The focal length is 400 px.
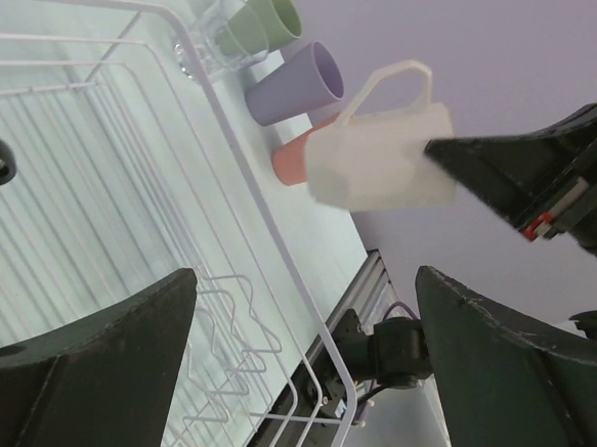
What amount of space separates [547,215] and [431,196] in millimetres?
79

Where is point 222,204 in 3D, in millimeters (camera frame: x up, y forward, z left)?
(23, 487, 91)

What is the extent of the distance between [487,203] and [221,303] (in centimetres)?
28.8

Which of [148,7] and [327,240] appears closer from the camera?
[148,7]

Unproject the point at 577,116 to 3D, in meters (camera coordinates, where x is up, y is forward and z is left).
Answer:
(0.074, 0.269, -0.192)

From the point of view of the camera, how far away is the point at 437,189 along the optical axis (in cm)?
30.0

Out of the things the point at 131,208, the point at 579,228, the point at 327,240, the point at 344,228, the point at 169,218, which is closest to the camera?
the point at 579,228

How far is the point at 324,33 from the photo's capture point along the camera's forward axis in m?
0.735

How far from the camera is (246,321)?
0.460m

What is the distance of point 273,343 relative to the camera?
49.0 centimetres

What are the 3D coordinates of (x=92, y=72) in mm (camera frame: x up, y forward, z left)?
(142, 379, 193)

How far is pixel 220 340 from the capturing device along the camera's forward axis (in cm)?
42.3

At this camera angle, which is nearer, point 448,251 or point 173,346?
point 173,346

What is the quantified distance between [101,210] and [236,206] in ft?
0.590

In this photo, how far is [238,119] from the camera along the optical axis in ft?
1.841

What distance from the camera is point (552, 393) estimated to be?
0.207 ft

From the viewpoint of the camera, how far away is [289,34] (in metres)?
0.535

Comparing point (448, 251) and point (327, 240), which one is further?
point (448, 251)

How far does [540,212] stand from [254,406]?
341 mm

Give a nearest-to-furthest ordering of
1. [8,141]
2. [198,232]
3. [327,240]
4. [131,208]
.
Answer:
1. [8,141]
2. [131,208]
3. [198,232]
4. [327,240]

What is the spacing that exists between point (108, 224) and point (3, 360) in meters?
0.310

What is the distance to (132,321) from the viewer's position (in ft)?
0.322

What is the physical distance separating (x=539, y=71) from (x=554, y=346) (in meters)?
0.694
